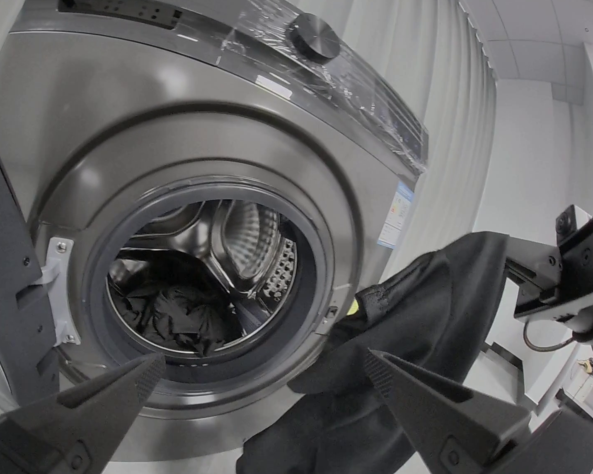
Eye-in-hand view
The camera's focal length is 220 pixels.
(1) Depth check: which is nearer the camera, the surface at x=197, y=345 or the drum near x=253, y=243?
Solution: The nearer one is the surface at x=197, y=345.
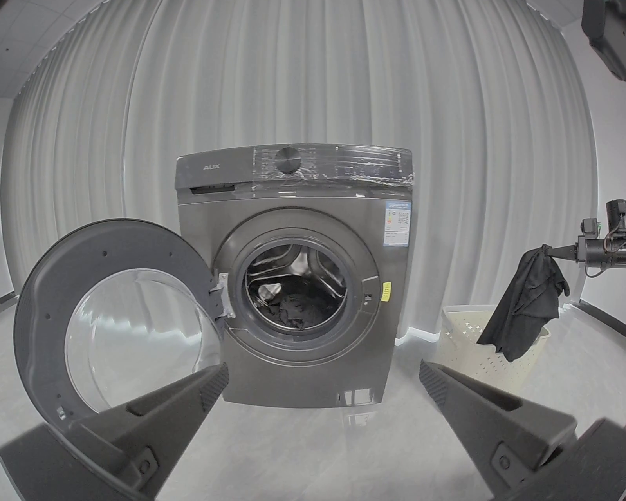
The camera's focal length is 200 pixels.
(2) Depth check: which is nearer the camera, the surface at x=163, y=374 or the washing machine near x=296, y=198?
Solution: The nearer one is the washing machine near x=296, y=198.
